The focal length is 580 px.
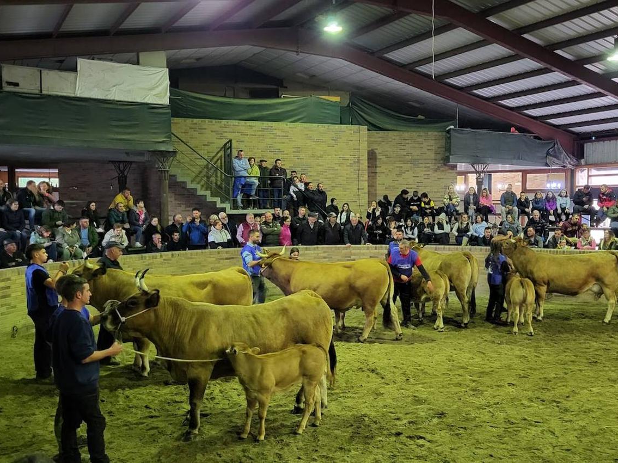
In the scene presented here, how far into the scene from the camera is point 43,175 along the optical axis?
25.3 meters

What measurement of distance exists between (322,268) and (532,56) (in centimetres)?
1180

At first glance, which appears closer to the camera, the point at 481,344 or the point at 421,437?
the point at 421,437

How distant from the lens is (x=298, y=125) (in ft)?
71.8

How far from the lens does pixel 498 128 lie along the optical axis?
2606 cm

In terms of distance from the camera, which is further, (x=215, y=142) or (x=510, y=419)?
(x=215, y=142)

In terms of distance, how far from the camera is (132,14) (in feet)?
50.6

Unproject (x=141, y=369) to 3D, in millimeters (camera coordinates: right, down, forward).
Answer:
(-2498, 2059, 8604)

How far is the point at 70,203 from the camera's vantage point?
2128 centimetres

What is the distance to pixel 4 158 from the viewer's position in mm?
19945

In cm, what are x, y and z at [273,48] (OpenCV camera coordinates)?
(-126, -648, 2043)

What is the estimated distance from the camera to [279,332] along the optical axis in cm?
681

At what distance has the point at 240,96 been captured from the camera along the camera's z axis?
24.1 m

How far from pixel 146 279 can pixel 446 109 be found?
64.4 feet

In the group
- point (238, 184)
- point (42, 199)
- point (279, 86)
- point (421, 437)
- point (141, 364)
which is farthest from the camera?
point (279, 86)

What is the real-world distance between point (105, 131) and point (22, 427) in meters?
11.2

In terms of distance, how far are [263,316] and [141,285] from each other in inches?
56.9

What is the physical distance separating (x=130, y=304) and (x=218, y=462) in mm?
1891

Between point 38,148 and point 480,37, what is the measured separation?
13.8 meters

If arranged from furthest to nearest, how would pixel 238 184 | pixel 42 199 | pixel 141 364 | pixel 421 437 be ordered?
1. pixel 238 184
2. pixel 42 199
3. pixel 141 364
4. pixel 421 437

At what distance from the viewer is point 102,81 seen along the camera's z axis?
16.3 m

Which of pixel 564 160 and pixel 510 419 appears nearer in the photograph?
pixel 510 419

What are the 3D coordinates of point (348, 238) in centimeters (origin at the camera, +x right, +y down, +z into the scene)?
(116, 21, 1690)
